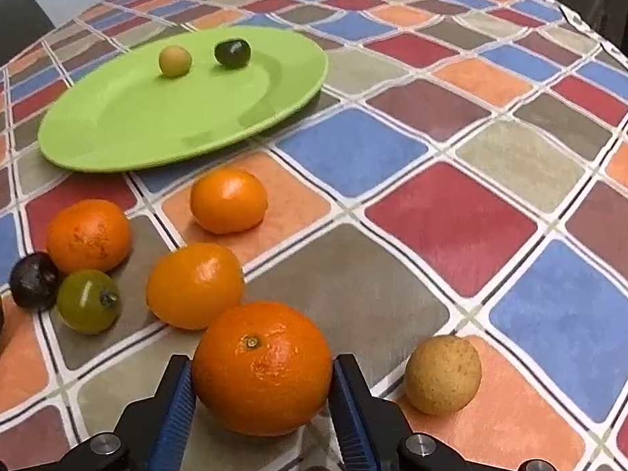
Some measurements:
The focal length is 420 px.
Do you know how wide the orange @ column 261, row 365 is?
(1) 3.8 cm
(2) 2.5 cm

1

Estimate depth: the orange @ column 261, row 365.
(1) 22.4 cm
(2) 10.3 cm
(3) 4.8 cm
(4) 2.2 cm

2

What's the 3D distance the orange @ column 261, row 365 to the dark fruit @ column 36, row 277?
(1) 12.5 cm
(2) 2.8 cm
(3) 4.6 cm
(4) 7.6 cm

1

